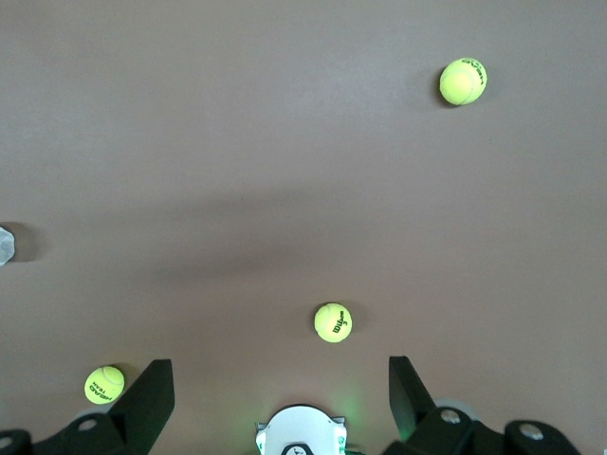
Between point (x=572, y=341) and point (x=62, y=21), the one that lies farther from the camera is point (x=572, y=341).
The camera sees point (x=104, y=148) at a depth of 62.3 cm.
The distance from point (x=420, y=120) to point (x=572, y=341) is 53.1 cm.
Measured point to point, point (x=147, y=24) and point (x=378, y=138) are 41.1 cm apart.
